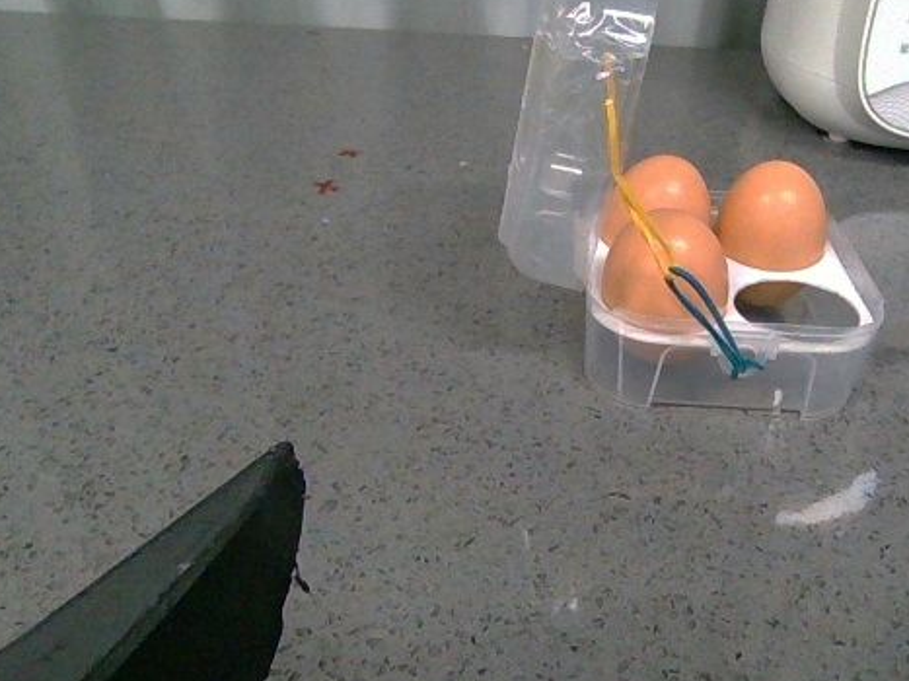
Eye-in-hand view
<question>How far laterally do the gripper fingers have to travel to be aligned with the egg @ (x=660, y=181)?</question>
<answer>32 mm right.</answer>
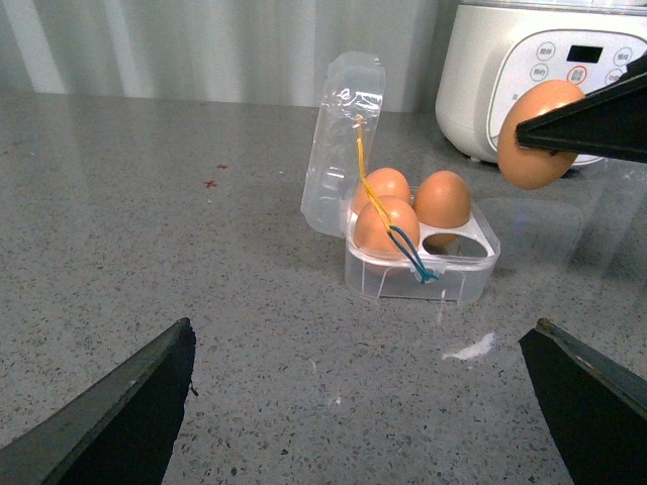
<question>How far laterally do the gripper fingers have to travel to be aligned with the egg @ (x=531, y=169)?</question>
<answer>102 mm right.</answer>
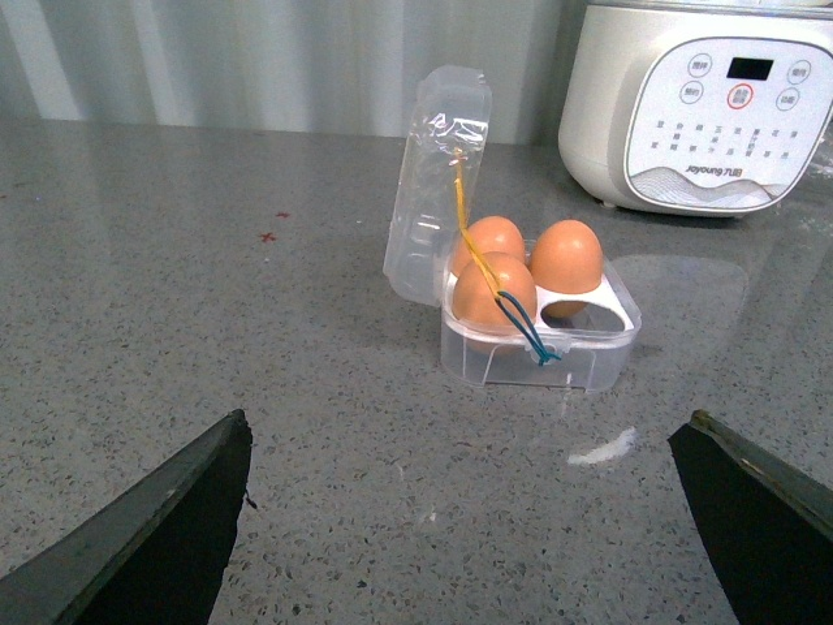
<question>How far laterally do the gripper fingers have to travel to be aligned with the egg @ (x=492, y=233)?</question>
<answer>33 mm right.</answer>
